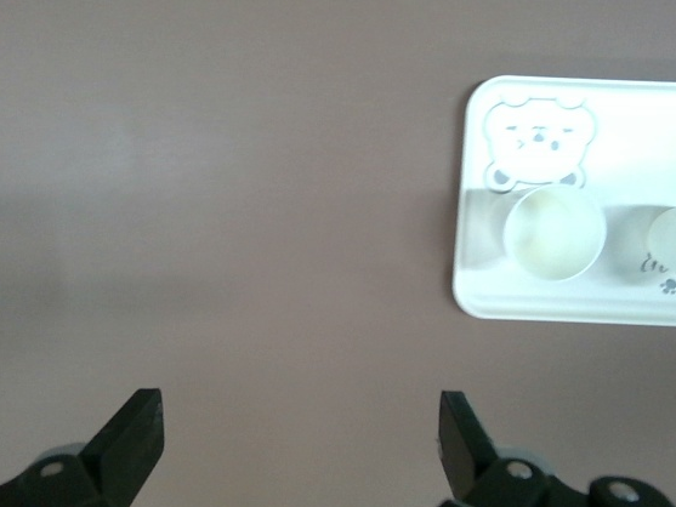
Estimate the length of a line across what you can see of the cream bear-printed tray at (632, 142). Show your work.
True span: about 22.3 cm
Opposite edges: (583, 322), (592, 81)
Apparent span = sqrt((592 - 583)^2 + (322 - 81)^2) = 241 px
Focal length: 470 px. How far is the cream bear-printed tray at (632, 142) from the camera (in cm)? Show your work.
Distance from the camera = focal length * true span / apparent span = 470 * 22.3 / 241 = 43.5 cm
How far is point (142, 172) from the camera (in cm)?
44.3
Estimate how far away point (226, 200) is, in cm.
44.5
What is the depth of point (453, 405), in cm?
13.5
